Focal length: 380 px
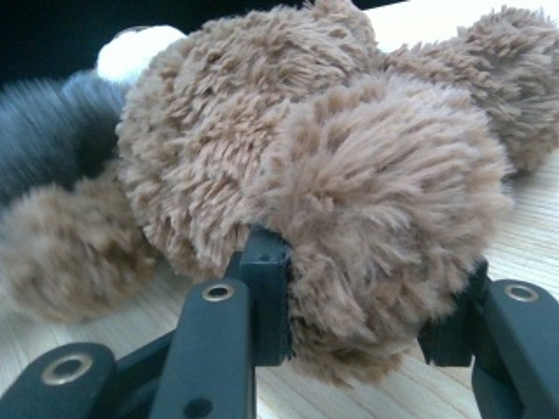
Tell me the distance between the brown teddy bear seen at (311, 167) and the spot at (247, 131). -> 28 millimetres.
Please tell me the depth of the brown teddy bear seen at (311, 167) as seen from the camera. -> 81 millimetres.
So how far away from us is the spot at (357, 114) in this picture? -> 83 millimetres.
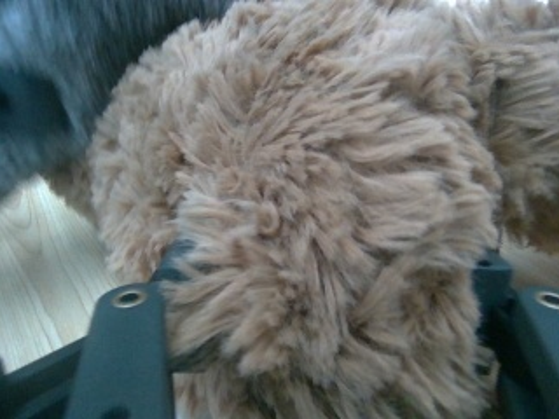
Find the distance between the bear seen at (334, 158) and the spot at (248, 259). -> 27 millimetres.
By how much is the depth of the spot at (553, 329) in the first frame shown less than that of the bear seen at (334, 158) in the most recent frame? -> 20 millimetres.
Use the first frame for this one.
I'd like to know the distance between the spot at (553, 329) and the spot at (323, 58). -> 94 millimetres.
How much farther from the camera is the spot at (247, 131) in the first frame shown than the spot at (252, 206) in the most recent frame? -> 23 millimetres.
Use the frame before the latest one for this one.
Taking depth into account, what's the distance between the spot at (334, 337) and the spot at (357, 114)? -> 48 millimetres.
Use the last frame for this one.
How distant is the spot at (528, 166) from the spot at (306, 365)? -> 69 millimetres.
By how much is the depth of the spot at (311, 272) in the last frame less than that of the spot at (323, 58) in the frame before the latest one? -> 45 millimetres.
